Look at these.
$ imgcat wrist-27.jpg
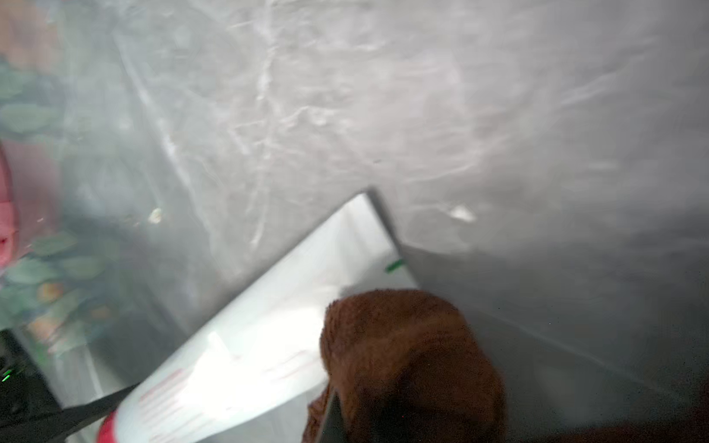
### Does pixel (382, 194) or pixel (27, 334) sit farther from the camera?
pixel (27, 334)

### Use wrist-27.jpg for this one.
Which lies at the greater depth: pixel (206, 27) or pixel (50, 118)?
pixel (50, 118)

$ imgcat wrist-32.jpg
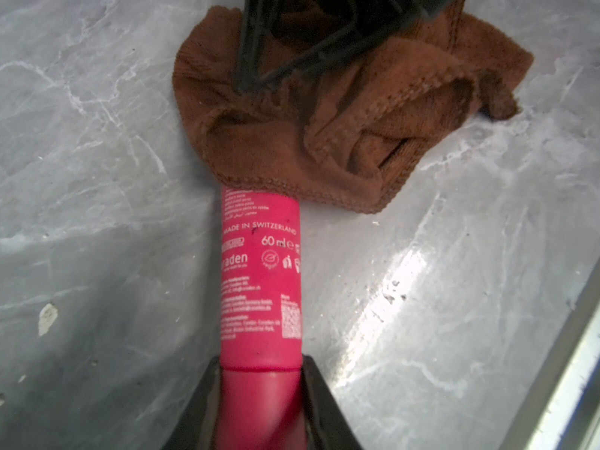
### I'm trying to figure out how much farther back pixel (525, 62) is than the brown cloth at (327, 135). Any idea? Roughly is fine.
approx. 5 cm

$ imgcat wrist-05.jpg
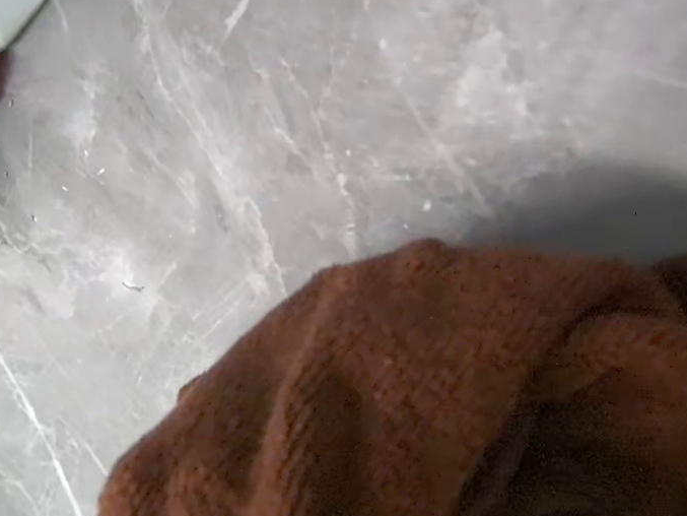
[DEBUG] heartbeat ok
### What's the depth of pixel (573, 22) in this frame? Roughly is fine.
approx. 14 cm

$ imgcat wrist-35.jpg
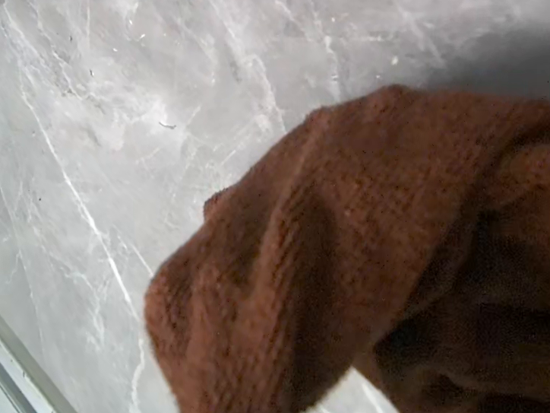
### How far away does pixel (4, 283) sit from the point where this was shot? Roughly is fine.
approx. 25 cm

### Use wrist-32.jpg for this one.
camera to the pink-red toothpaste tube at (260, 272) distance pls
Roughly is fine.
approx. 9 cm

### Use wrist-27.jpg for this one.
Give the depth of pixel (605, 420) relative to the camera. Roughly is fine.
approx. 8 cm

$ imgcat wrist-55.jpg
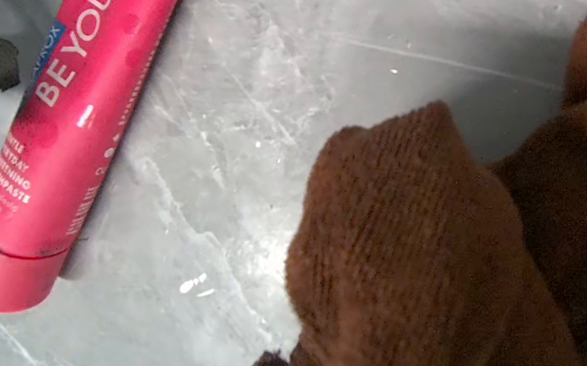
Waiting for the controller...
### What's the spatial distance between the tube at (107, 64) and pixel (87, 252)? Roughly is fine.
approx. 8 cm

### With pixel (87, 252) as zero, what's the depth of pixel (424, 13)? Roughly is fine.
approx. -8 cm

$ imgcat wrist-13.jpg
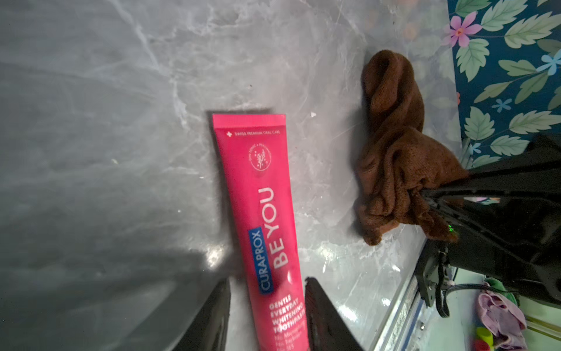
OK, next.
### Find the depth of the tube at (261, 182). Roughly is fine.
approx. 10 cm

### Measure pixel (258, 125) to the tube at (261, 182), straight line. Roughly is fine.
approx. 3 cm

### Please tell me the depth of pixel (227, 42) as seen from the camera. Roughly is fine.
approx. 11 cm

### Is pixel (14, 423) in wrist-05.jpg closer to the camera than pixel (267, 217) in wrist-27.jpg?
no

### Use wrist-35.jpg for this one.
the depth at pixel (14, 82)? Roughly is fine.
approx. 24 cm

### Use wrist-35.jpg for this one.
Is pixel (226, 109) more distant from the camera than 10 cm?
yes

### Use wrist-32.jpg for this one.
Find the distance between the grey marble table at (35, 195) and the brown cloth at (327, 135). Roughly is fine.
approx. 15 cm

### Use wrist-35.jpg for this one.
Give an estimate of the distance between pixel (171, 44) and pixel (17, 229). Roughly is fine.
approx. 13 cm

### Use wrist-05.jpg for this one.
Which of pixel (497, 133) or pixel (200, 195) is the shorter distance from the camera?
pixel (497, 133)

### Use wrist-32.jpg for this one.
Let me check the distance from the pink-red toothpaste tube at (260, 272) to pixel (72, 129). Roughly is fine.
approx. 14 cm

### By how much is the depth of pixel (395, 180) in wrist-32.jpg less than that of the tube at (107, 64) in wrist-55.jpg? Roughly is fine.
3 cm

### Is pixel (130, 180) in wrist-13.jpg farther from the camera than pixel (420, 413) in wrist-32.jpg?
no

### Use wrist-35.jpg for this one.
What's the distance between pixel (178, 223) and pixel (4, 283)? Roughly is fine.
approx. 12 cm

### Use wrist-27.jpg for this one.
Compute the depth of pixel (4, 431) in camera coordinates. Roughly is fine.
approx. 12 cm

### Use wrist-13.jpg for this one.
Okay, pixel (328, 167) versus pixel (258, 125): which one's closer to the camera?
pixel (258, 125)

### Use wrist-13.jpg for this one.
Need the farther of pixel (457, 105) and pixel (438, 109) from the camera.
pixel (457, 105)

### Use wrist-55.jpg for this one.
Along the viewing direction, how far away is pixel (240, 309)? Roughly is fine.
approx. 17 cm

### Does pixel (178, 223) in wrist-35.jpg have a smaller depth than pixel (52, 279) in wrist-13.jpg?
no

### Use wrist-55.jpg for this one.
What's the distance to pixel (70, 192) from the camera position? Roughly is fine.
approx. 18 cm

